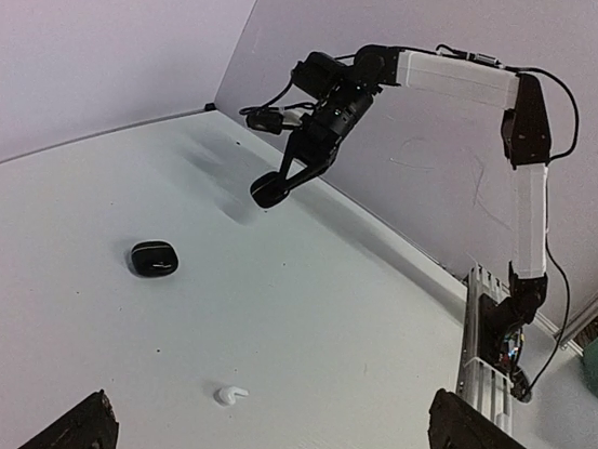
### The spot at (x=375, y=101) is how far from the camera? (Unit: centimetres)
About 73.6 centimeters.

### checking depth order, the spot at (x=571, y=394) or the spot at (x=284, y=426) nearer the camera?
The spot at (x=284, y=426).

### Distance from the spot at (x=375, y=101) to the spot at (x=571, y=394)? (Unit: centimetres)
About 77.0 centimeters.

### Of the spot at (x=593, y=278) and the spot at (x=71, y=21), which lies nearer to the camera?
The spot at (x=71, y=21).

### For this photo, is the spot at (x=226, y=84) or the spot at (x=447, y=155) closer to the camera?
The spot at (x=447, y=155).

